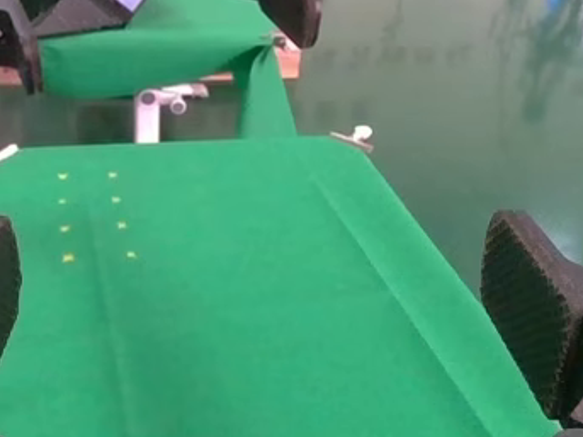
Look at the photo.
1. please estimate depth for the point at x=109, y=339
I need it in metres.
0.750
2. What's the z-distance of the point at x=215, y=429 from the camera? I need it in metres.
0.675
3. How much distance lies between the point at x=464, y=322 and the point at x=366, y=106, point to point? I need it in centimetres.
175.0
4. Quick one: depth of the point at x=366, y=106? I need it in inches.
98.4
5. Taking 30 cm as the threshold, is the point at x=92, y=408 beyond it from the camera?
Yes.
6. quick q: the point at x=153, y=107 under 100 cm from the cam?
No.
